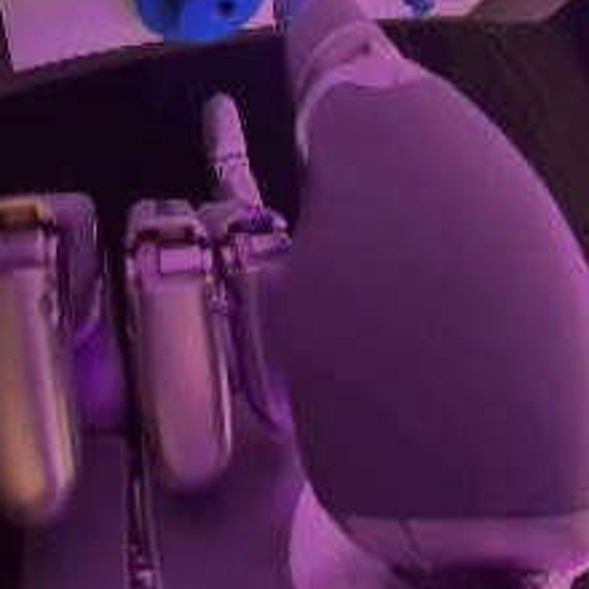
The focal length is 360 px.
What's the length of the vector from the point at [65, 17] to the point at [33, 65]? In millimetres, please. I'd say 27 millimetres.
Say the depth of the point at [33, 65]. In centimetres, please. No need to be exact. 12 centimetres or so.
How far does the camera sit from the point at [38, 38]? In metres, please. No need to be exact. Approximately 0.10 metres.
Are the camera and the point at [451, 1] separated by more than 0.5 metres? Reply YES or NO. NO
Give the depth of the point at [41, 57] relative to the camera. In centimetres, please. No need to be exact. It's 11 centimetres away.
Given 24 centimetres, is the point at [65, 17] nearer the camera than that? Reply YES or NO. YES
